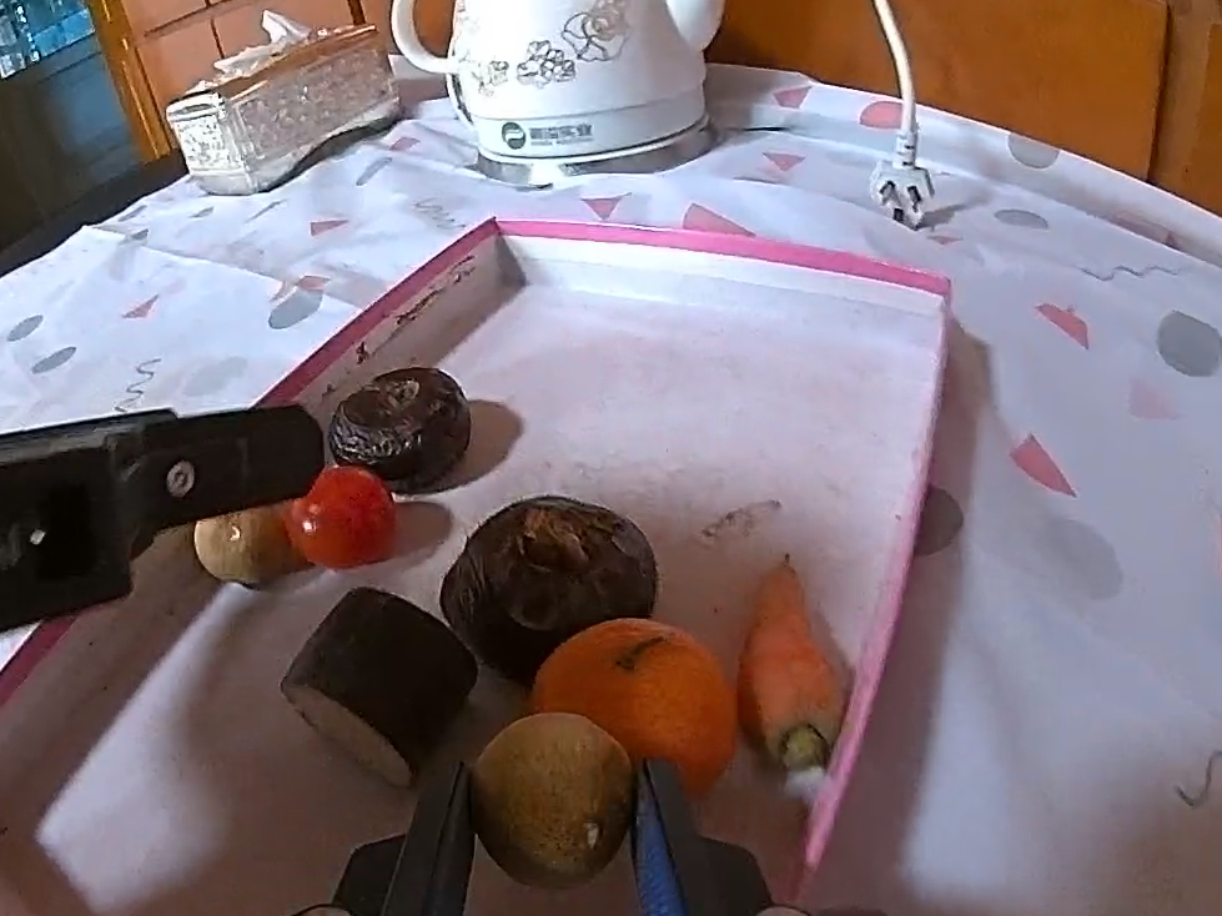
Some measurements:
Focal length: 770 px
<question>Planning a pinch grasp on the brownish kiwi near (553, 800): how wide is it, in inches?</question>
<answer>It measures about 1.0 inches.</answer>
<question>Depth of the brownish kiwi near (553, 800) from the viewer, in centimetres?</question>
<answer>The depth is 11.0 centimetres.</answer>
